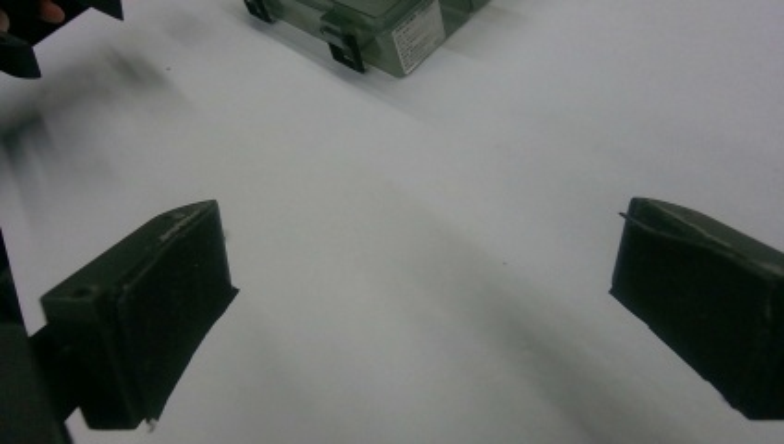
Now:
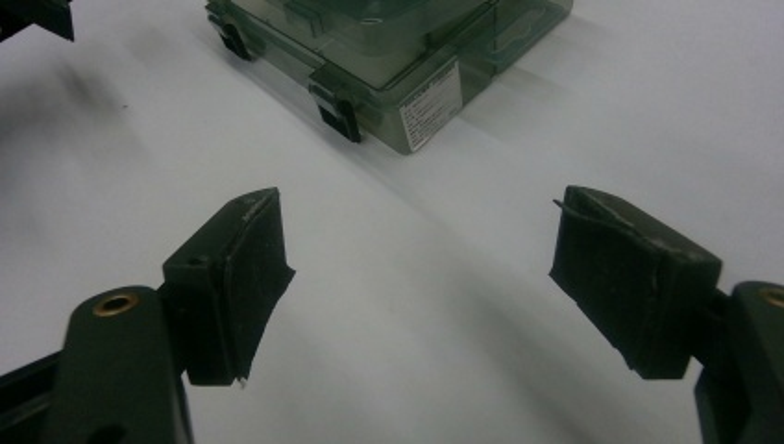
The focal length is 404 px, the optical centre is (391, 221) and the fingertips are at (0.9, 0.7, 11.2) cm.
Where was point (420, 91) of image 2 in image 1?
[408, 19]
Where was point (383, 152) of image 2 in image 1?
[383, 78]
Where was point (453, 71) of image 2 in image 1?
[435, 5]
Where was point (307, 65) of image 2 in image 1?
[319, 10]
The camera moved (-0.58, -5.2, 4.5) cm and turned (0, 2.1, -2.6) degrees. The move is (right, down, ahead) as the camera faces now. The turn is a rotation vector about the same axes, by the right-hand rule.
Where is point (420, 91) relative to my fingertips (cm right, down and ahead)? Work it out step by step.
Match in image 1: (408, 19)
Lens distortion: small
Corrected for the turn = (408, 19) rotated by (0, -2.1, 2.6) degrees = (402, 20)
Shift in y = 20 - 91 = -71 px
Pixels from centre = 20 - 221 = -201 px
Depth = (focal length · move down - pixels from centre · move ahead) / shift = (404 · (-5.2) - (-201) · 4.5) / (-71) = (-2100.8 - (-904.5)) / (-71) = -1196.3 / (-71) = 16.8 cm
Right of the camera = (x - centre x) · depth / focal length = (420 - 391) · 16.8 / 404 = 1.2 cm
Down from the camera = (y - centre y) · depth / focal length = (91 - 221) · 16.8 / 404 = -5.4 cm
From the fingertips = (right, down, depth) - fingertips = (1.2, -5.4, 16.8) - (0.9, 0.7, 11.2) = (0.3, -6.1, 5.6) cm
Would the fingertips close on that exact spot? no
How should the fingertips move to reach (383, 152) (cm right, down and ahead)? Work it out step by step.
Match in image 1: (383, 78)
Lens distortion: small
Corrected for the turn = (383, 78) rotated by (0, -2.1, 2.6) degrees = (375, 77)
Shift in y = 77 - 152 = -75 px
Pixels from centre = 77 - 221 = -144 px
Depth = (focal length · move down - pixels from centre · move ahead) / shift = (404 · (-5.2) - (-144) · 4.5) / (-75) = (-2100.8 - (-648)) / (-75) = -1452.8 / (-75) = 19.4 cm
Right of the camera = (x - centre x) · depth / focal length = (383 - 391) · 19.4 / 404 = -0.4 cm
Down from the camera = (y - centre y) · depth / focal length = (152 - 221) · 19.4 / 404 = -3.3 cm
From the fingertips = (right, down, depth) - fingertips = (-0.4, -3.3, 19.4) - (0.9, 0.7, 11.2) = (-1.3, -4.0, 8.2) cm
Would the fingertips close on that exact spot? no
